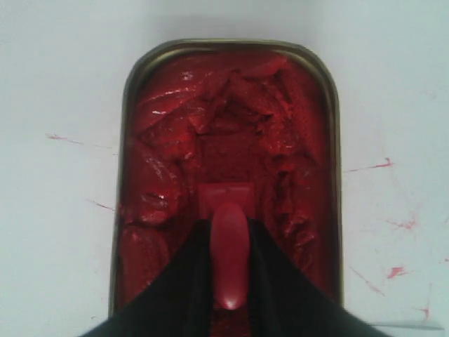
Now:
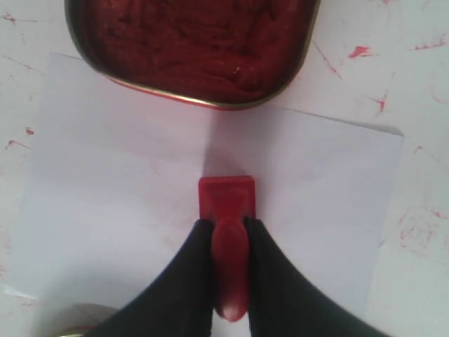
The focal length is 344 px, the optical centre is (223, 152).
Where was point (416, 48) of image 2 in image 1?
[445, 260]
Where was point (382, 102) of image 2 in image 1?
[426, 310]
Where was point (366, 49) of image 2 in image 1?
[401, 268]
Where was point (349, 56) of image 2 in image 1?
[388, 277]
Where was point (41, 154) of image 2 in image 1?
out of view
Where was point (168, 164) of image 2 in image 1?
out of view
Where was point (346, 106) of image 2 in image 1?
[396, 318]
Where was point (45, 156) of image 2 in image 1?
out of view
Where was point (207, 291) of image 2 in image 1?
on the gripper
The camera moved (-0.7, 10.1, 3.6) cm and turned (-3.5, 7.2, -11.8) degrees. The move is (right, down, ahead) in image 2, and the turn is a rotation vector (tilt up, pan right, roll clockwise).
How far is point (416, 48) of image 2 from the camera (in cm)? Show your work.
Match in image 1: (445, 260)
Lens distortion: small
Without the rotation = (445, 260) rotated by (3.5, -7.2, 11.8) degrees = (363, 266)
Parallax in y = 266 - 48 = 218 px
Pixels from centre = 266 - 152 = 114 px
Depth = (focal length * move down - pixels from centre * move ahead) / parallax = (344 * 10.1 - 114 * 3.6) / 218 = (3474.4 - 410.4) / 218 = 3064 / 218 = 14.1 cm
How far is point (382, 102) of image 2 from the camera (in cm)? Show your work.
Match in image 1: (426, 310)
Lens distortion: small
Without the rotation = (426, 310) rotated by (3.5, -7.2, 11.8) degrees = (337, 308)
Parallax in y = 308 - 102 = 206 px
Pixels from centre = 308 - 152 = 156 px
Depth = (focal length * move down - pixels from centre * move ahead) / parallax = (344 * 10.1 - 156 * 3.6) / 206 = (3474.4 - 561.6) / 206 = 2912.8 / 206 = 14.1 cm
